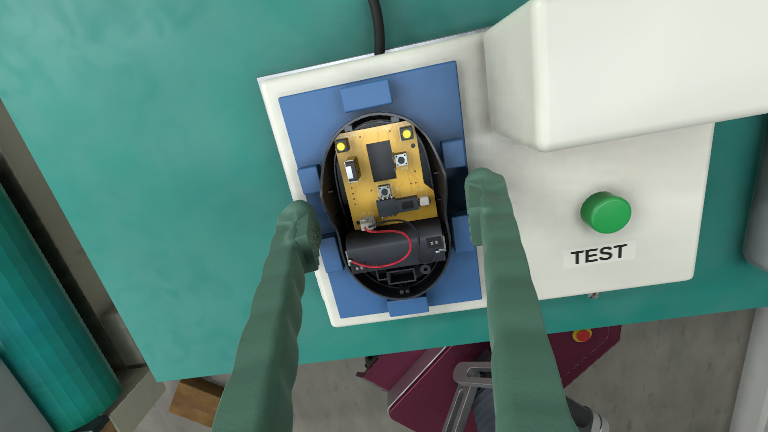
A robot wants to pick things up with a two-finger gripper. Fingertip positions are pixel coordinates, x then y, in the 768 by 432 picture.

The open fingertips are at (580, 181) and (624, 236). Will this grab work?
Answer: Yes

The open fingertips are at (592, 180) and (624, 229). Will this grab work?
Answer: Yes

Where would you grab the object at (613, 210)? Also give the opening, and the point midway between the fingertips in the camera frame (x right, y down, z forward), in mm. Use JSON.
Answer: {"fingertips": [[576, 241], [629, 175]], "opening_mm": 43, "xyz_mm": [118, -3, 181]}

